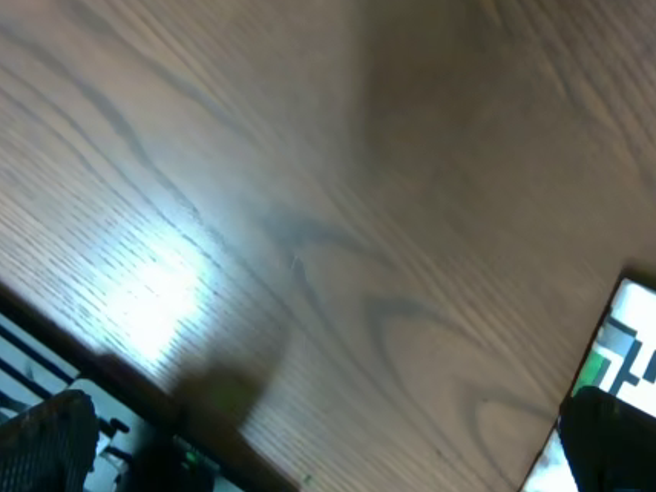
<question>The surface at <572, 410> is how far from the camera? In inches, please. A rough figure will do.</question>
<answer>4</answer>
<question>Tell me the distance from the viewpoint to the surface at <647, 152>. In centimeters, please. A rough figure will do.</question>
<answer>39</answer>
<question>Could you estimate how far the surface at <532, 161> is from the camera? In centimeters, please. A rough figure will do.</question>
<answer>38</answer>
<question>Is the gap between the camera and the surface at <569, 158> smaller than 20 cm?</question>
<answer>No.</answer>
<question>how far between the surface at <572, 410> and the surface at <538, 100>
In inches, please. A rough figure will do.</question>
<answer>13</answer>
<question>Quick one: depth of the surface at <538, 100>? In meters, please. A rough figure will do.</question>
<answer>0.37</answer>
